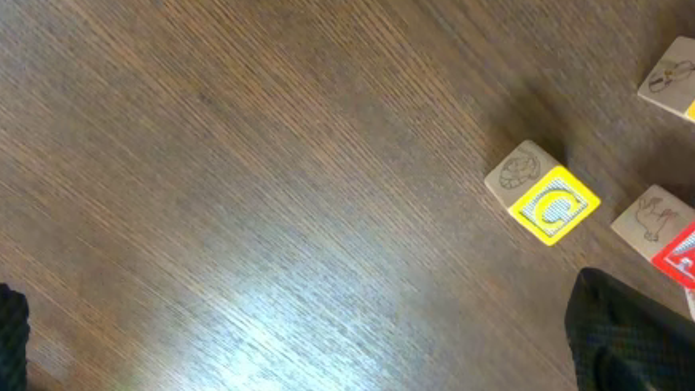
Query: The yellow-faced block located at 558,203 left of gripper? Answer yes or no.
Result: no
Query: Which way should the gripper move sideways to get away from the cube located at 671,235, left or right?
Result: left
